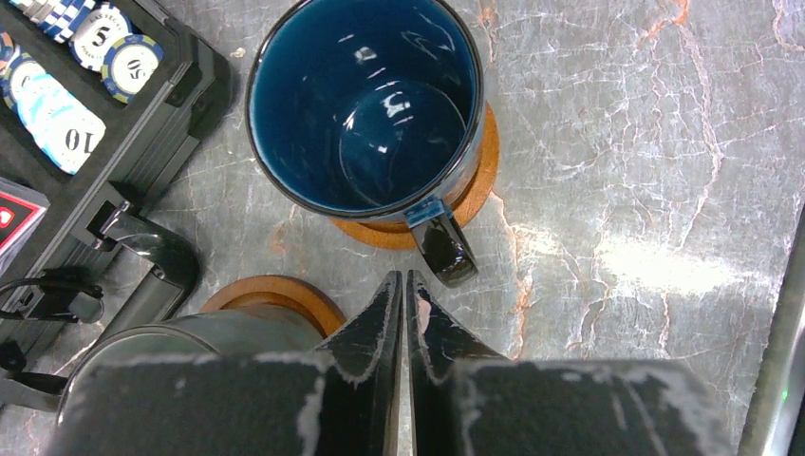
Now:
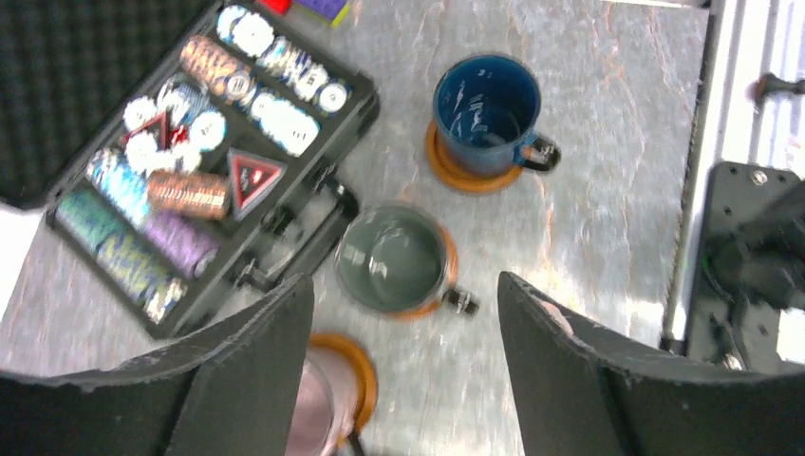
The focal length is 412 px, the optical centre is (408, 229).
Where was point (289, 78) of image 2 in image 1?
[58, 26]
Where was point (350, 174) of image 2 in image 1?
[192, 200]
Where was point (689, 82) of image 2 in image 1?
out of view
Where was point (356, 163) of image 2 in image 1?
[203, 180]
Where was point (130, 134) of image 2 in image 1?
out of view
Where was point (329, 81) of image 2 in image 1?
[130, 37]
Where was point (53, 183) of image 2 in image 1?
out of view
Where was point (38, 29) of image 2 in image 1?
out of view
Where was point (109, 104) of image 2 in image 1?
out of view
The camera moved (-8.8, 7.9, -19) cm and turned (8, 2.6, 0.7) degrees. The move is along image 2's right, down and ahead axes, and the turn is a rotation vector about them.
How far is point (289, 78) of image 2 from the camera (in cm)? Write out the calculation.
Match in image 1: (58, 26)
Lens distortion: small
Corrected for the turn = (58, 26) rotated by (-8, -2.6, -0.7) degrees = (44, 91)
Shift in x = 44 - 289 = -245 px
Pixels from centre = 44 - 408 = -364 px
Depth = (focal length * move right - pixels from centre * move ahead) / shift = (412 * (-8.8) - (-364) * (-19)) / (-245) = (-3625.6 - 6916) / (-245) = -10541.6 / (-245) = 43.0 cm
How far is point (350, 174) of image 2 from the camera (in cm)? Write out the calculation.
Match in image 1: (192, 200)
Lens distortion: small
Corrected for the turn = (192, 200) rotated by (-8, -2.6, -0.7) degrees = (167, 260)
Shift in x = 167 - 350 = -183 px
Pixels from centre = 167 - 408 = -241 px
Depth = (focal length * move right - pixels from centre * move ahead) / shift = (412 * (-8.8) - (-241) * (-19)) / (-183) = (-3625.6 - 4579) / (-183) = -8204.6 / (-183) = 44.8 cm
